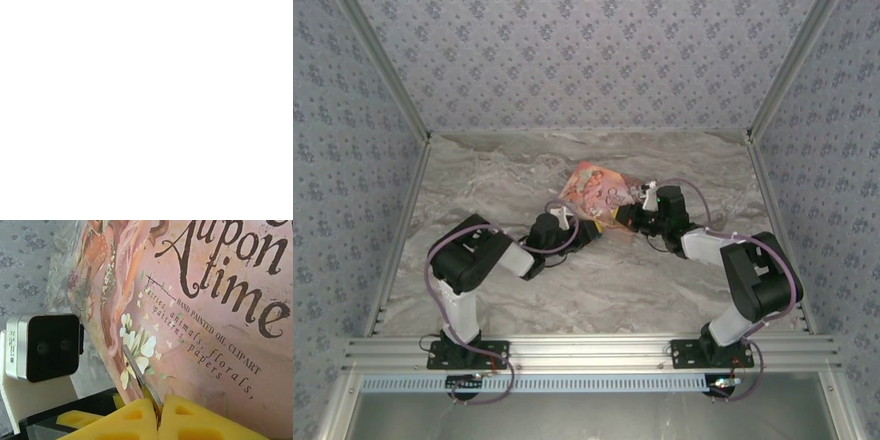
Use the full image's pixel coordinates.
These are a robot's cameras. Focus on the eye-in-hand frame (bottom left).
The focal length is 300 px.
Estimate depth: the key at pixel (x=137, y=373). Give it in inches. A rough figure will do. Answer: 5 in
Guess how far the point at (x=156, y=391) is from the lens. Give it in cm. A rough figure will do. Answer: 11 cm
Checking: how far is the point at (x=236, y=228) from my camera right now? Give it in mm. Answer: 84 mm
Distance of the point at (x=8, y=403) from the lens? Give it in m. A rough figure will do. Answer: 0.18 m
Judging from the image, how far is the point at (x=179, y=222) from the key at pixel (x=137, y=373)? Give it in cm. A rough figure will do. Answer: 6 cm
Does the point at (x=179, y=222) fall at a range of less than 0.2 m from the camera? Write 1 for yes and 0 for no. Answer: 1
